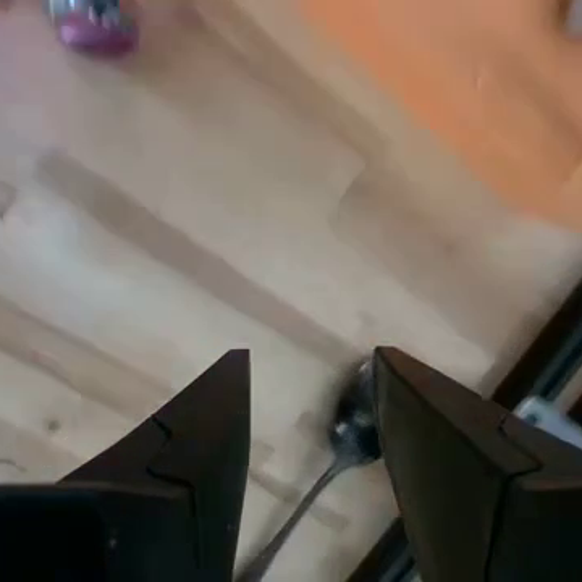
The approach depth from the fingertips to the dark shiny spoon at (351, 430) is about 0.159 meters.
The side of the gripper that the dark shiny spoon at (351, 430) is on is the right.
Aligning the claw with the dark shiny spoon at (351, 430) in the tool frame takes 0.035 meters to the right and 0.127 meters down.
